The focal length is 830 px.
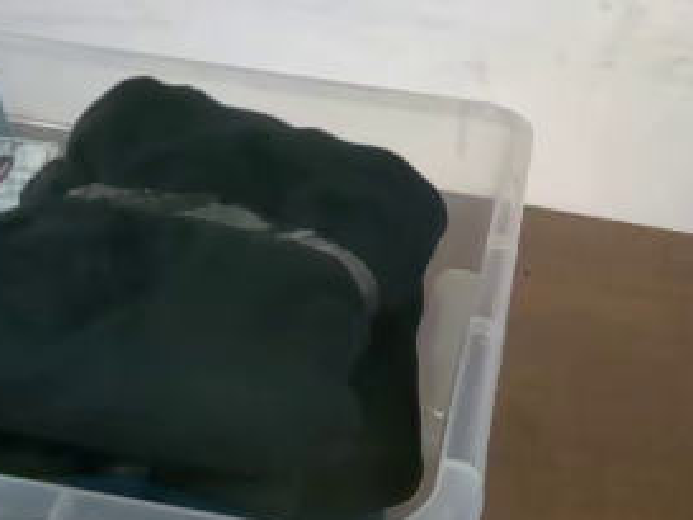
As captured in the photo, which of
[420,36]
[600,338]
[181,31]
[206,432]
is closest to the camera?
[206,432]

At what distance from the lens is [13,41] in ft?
1.38

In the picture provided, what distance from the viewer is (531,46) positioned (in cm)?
57.5

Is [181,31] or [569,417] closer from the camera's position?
[569,417]

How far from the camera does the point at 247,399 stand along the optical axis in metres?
0.19

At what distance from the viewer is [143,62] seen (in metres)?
0.41

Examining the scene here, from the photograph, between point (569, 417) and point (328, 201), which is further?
point (569, 417)

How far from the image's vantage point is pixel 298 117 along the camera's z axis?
0.40m

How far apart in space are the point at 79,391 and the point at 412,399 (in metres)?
0.09

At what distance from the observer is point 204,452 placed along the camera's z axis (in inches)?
7.41

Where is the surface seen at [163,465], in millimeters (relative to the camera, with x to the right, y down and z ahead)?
(-40, 47, 193)

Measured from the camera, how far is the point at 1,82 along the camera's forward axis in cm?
42.8

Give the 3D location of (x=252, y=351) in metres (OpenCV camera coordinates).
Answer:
(-0.021, 0.022, 0.201)

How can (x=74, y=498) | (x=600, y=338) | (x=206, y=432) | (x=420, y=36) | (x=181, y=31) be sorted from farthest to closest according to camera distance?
(x=181, y=31) > (x=420, y=36) > (x=600, y=338) > (x=206, y=432) > (x=74, y=498)

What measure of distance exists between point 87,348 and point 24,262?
0.03 m

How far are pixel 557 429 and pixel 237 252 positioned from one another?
225 mm

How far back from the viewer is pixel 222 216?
0.24m

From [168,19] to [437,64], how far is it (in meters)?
0.21

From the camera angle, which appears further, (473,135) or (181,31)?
(181,31)

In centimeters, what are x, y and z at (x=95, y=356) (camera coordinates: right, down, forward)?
(-5.5, 2.2, 19.4)

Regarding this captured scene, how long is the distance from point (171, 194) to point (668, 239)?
44.1 centimetres

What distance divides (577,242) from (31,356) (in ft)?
1.46

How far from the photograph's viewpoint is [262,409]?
0.19 meters
